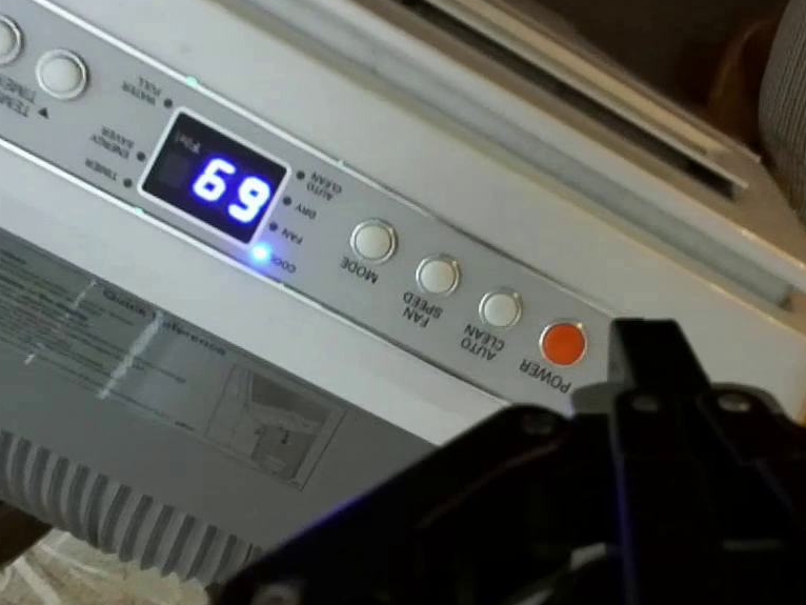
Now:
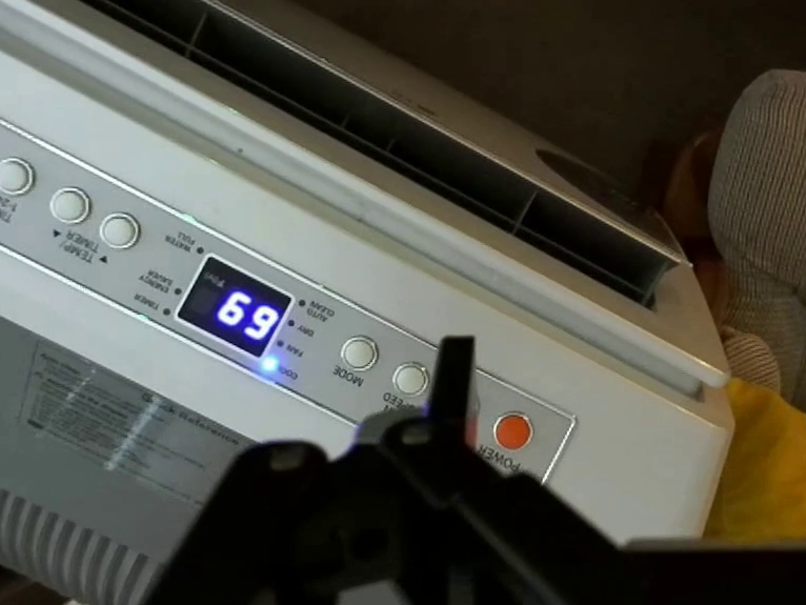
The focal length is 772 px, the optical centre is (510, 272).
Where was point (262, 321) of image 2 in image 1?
[250, 198]
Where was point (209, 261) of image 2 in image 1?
[181, 118]
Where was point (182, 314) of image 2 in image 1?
[148, 186]
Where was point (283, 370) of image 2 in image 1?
[278, 261]
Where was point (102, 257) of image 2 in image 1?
[41, 109]
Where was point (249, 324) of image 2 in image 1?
[234, 201]
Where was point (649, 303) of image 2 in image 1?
[730, 194]
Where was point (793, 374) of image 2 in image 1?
out of view
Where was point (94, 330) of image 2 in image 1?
[36, 206]
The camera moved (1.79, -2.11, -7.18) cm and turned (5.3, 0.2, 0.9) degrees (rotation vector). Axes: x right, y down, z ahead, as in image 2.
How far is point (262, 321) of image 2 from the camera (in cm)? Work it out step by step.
Same point in image 1: (250, 198)
Lens distortion: small
Corrected for the turn = (250, 198) rotated by (-5.3, -0.2, -0.9) degrees = (248, 274)
Parallax in y = 274 - 321 = -47 px
Pixels from centre = 274 - 272 = 2 px
Depth = (focal length · move down - pixels from centre · move ahead) / parallax = (772 · (-2.11) - 2 · (-7.18)) / (-47) = (-1628.92 - (-14.36)) / (-47) = -1614.56 / (-47) = 34.4 cm
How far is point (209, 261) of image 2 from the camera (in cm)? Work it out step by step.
Same point in image 1: (181, 118)
Lens distortion: small
Corrected for the turn = (181, 118) rotated by (-5.3, -0.2, -0.9) degrees = (181, 196)
Parallax in y = 196 - 261 = -65 px
Pixels from centre = 196 - 272 = -76 px
Depth = (focal length · move down - pixels from centre · move ahead) / parallax = (772 · (-2.11) - (-76) · (-7.18)) / (-65) = (-1628.92 - 545.68) / (-65) = -2174.6 / (-65) = 33.5 cm
